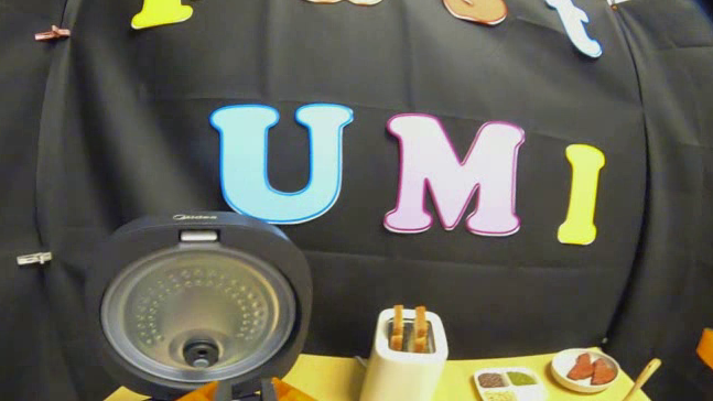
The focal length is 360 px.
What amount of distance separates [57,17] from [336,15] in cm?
82.8

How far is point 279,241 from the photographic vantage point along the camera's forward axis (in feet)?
0.948

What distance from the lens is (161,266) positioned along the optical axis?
0.264 m

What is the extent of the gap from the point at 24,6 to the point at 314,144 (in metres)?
0.935

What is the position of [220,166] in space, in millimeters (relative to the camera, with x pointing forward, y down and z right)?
(766, -92, -308)

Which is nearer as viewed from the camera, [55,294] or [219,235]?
[219,235]

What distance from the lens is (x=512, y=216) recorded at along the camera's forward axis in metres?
0.813

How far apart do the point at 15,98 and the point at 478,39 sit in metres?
1.209

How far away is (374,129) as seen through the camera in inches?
31.22

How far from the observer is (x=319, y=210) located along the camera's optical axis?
30.67 inches

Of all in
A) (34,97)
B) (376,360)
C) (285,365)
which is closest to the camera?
(285,365)

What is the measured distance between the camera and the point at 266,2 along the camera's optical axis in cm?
77.9

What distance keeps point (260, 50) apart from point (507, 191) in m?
0.707

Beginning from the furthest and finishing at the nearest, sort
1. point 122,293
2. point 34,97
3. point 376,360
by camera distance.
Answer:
point 34,97 > point 376,360 > point 122,293

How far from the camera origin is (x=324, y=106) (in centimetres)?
78.6

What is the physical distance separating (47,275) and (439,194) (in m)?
1.032

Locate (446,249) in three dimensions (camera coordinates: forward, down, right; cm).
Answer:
(79.9, 12.2, 21.6)

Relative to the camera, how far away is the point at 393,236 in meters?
0.790

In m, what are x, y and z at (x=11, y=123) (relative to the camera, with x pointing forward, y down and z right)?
(0.530, -0.247, -0.808)

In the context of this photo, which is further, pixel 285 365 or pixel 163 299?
pixel 285 365

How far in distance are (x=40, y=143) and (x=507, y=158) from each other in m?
1.207

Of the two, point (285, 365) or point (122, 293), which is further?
point (285, 365)

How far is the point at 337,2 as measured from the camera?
793 mm
